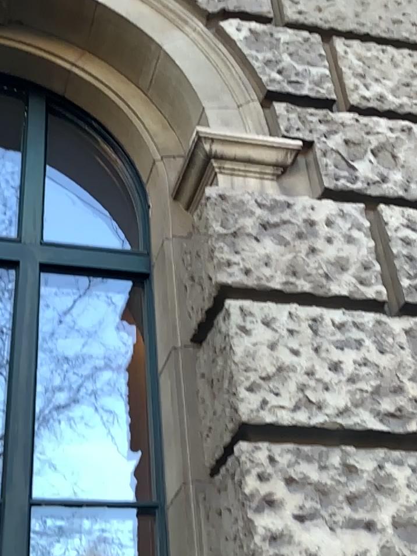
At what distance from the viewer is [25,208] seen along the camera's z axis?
3.92 m

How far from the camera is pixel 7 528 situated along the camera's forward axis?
10.2 ft

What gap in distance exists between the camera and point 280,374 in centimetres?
305

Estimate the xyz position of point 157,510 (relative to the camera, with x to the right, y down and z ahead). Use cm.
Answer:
(-18, 82, 341)

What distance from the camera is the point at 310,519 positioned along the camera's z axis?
2736mm

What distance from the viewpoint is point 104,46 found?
4.13m

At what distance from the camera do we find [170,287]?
3.71 metres

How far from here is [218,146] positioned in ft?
11.8

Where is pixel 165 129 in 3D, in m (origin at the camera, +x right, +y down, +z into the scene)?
(-0.19, -0.65, 4.03)

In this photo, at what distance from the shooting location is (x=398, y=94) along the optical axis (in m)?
4.10

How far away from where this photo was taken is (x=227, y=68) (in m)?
3.96

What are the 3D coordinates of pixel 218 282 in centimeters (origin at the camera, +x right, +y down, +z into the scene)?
(3, 2, 322)
